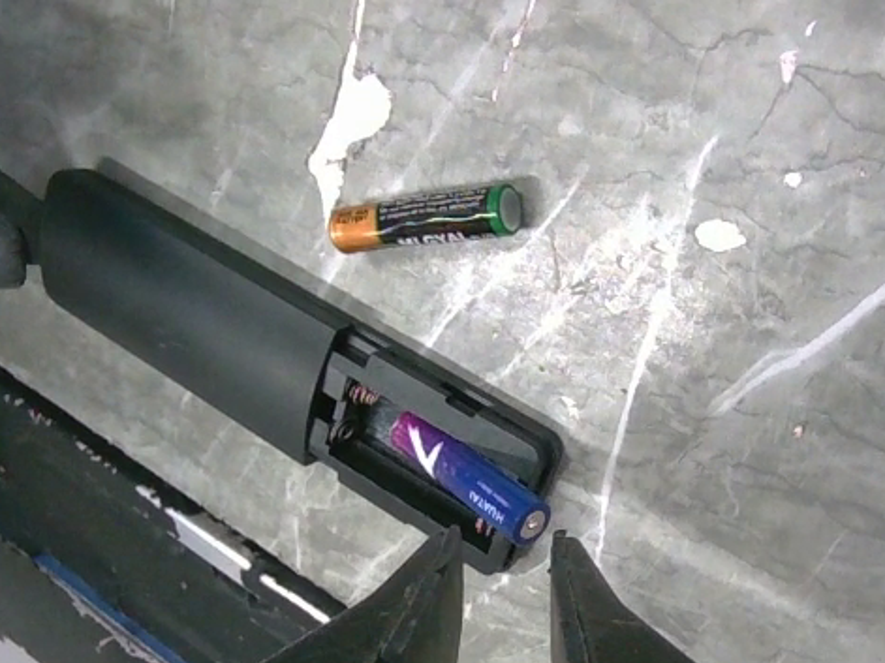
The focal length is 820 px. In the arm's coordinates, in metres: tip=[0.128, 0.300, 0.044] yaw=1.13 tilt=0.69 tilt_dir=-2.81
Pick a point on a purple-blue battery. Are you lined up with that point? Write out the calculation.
Purple-blue battery: pixel (446, 459)
Going straight down, the gripper lands at: (585, 483)
Error right in the image: about -0.026 m
Error up in the image: about 0.006 m
Image right, in the arm's axes = (cos(yaw), sin(yaw)) = (cos(1.13), sin(1.13)) = (0.427, 0.904)
Image up, in the arm's axes = (-sin(yaw), cos(yaw)) = (-0.904, 0.427)
Move = error right * image right + error up * image up = -0.026 * (0.427, 0.904) + 0.006 * (-0.904, 0.427) = (-0.017, -0.021) m
Goal = tip + move = (0.128, 0.300) + (-0.017, -0.021) = (0.111, 0.279) m
Length of the move = sqrt((-0.017)^2 + (-0.021)^2) = 0.027 m
Lined up (within 0.02 m)? 0.027 >= 0.02, so no
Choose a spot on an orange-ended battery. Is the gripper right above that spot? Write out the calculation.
Orange-ended battery: pixel (468, 215)
Going straight down, the gripper lands at: (585, 483)
Error right in the image: about -0.020 m
Error up in the image: about 0.056 m
Image right, in the arm's axes = (cos(yaw), sin(yaw)) = (cos(1.13), sin(1.13)) = (0.427, 0.904)
Image up, in the arm's axes = (-sin(yaw), cos(yaw)) = (-0.904, 0.427)
Move = error right * image right + error up * image up = -0.020 * (0.427, 0.904) + 0.056 * (-0.904, 0.427) = (-0.059, 0.006) m
Goal = tip + move = (0.128, 0.300) + (-0.059, 0.006) = (0.069, 0.306) m
Length of the move = sqrt((-0.059)^2 + 0.006^2) = 0.059 m
Lined up (within 0.02 m)? 0.059 >= 0.02, so no
